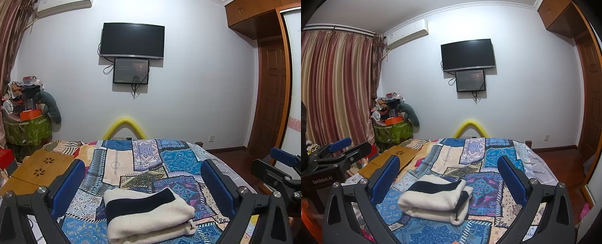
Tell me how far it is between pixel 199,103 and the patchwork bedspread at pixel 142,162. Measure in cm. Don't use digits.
One hundred thirty-three centimetres.

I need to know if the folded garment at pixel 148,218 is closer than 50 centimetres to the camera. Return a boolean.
True

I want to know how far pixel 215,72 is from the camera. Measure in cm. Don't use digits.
One hundred seventy-two centimetres.

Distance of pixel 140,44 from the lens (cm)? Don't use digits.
One hundred forty-one centimetres.

